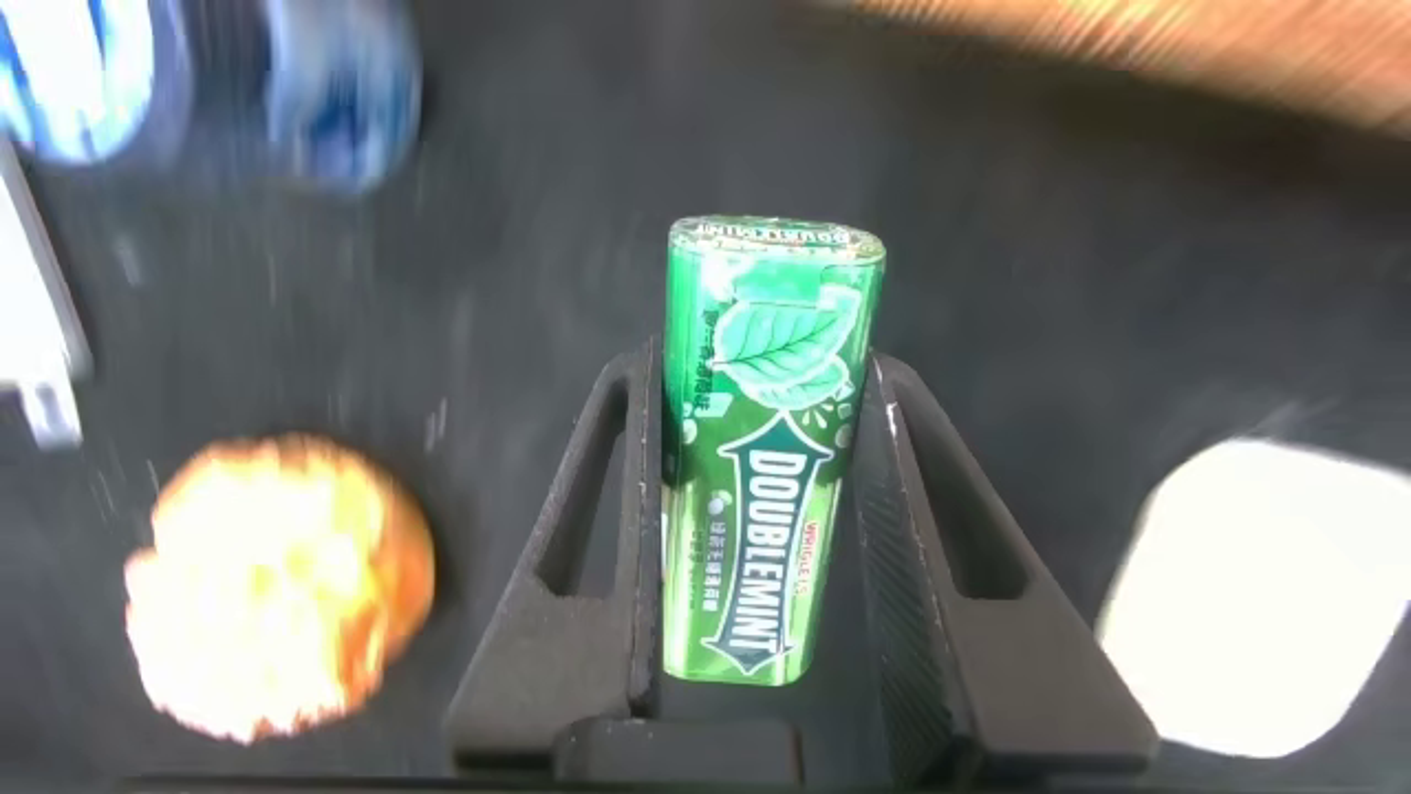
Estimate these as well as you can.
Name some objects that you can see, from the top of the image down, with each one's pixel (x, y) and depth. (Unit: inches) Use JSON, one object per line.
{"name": "blue plastic bottle", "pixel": [325, 95], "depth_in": 5.9}
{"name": "white plastic object", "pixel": [1262, 585], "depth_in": 7.8}
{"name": "round orange pastry", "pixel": [274, 592], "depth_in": 7.3}

